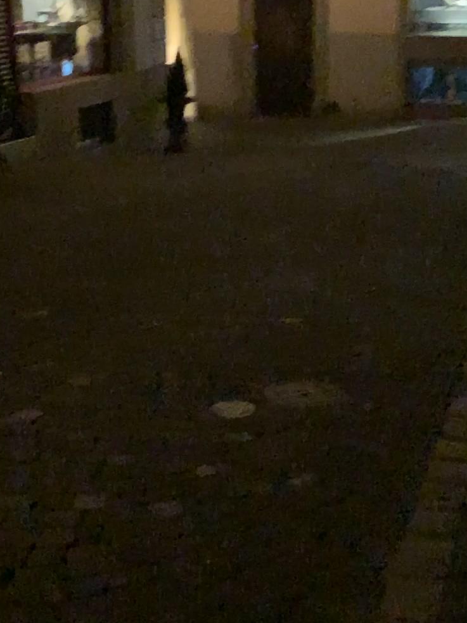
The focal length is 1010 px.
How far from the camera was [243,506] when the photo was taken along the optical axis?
3.06 metres

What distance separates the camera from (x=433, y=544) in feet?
9.24

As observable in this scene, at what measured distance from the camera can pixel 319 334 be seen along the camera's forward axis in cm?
464

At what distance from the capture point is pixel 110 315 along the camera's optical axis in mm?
4859

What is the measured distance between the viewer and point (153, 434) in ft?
11.7

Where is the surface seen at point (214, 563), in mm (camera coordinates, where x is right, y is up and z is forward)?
(-50, -668, 2728)

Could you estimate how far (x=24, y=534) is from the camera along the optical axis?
9.35 ft

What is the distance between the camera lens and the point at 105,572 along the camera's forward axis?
2666 millimetres

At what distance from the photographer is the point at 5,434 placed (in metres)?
3.54

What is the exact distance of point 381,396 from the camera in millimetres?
3931
